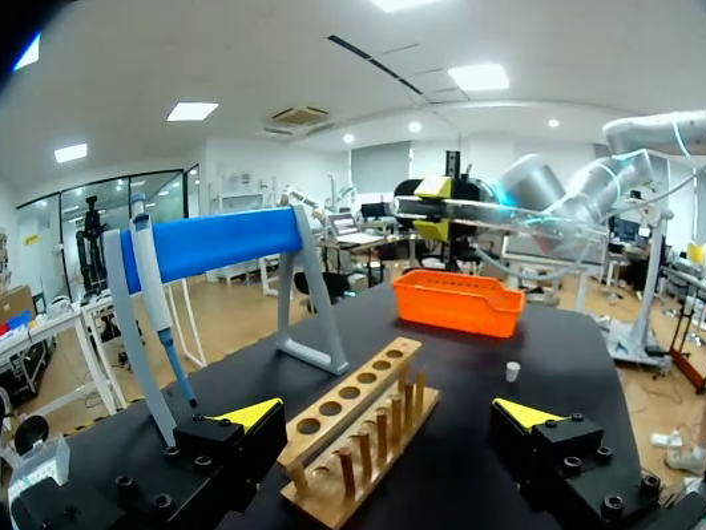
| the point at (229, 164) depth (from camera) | 175.7in |
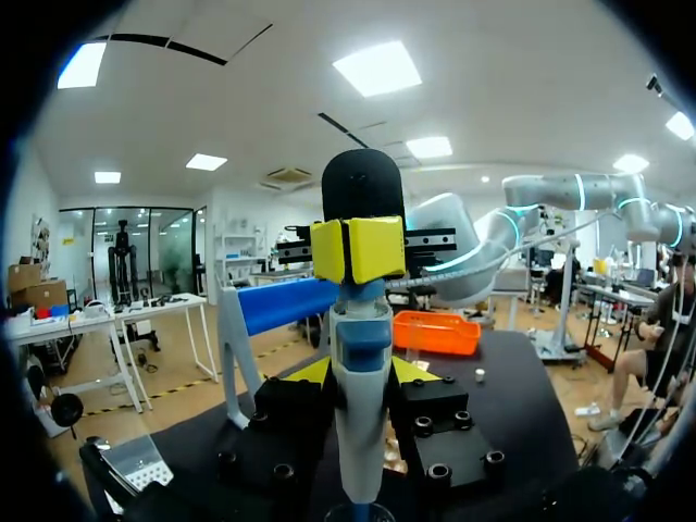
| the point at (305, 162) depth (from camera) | 139.2in |
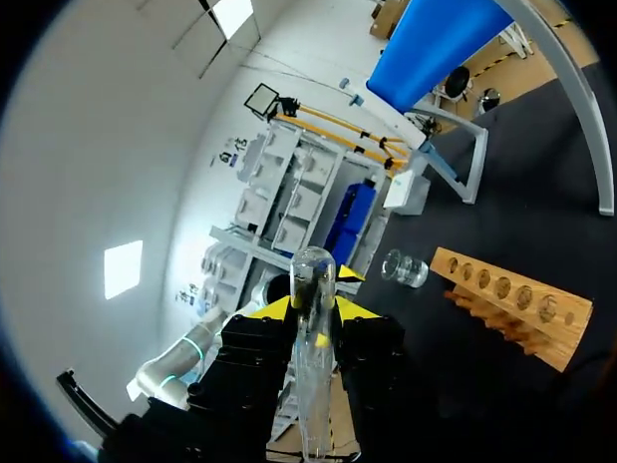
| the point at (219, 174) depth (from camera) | 90.6in |
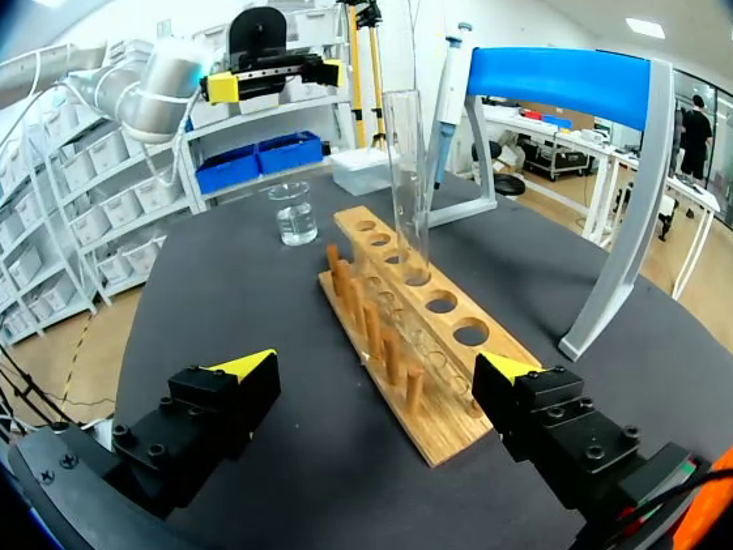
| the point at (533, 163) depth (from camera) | 100.7in |
